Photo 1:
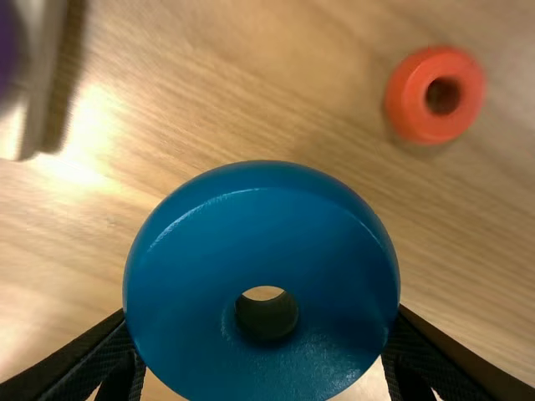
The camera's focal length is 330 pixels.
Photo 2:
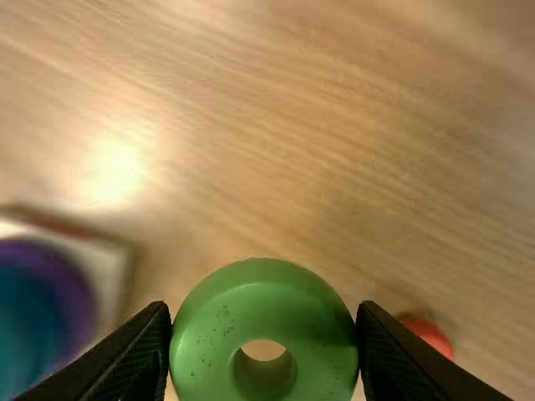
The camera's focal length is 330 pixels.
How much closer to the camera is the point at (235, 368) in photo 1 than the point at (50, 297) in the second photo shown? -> 6.8cm.
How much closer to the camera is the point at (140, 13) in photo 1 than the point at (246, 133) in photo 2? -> 3.9cm.
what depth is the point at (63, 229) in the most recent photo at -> 19.4cm.
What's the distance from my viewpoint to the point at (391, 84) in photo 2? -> 17.5cm.
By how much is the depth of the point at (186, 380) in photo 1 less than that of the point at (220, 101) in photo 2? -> 9.8cm.
